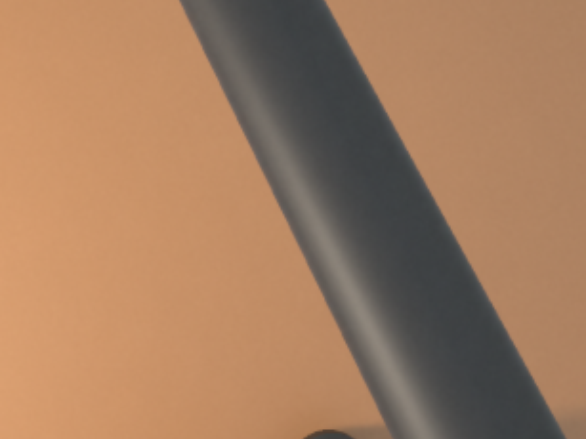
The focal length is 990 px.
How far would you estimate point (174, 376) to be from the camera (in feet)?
2.970

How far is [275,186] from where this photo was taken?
0.311 metres

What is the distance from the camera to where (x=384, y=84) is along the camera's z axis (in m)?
0.955

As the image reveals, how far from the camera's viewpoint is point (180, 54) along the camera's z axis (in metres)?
0.934
